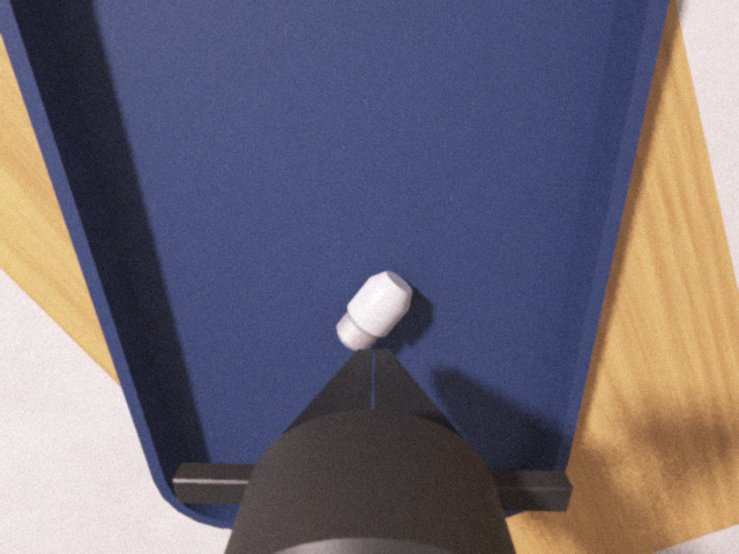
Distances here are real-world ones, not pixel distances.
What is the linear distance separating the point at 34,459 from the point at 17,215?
0.152 m

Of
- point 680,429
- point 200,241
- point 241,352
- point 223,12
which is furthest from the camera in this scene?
point 680,429

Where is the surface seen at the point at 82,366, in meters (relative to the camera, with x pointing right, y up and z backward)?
(-0.149, -0.047, -0.213)

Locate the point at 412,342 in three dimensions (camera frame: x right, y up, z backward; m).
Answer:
(0.022, -0.033, -0.204)

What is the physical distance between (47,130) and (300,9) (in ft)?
0.325

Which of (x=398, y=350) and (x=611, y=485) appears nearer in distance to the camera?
(x=398, y=350)

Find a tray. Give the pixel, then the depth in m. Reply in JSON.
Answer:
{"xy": [330, 187], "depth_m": 0.173}

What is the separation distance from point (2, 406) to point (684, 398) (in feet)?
1.222

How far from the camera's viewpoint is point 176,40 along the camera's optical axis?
15.0cm

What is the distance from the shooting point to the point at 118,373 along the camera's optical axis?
0.605 ft

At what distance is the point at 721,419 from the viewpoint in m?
0.231

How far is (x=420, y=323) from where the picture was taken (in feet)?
0.656

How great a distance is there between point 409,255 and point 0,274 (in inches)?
7.53

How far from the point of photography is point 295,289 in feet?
0.628

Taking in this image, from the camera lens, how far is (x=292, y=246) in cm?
18.3

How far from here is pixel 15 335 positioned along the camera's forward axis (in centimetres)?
20.5

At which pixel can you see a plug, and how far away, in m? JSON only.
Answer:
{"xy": [374, 311], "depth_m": 0.172}

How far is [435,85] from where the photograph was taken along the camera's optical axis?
0.158 m

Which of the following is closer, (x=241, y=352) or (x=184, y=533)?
(x=241, y=352)
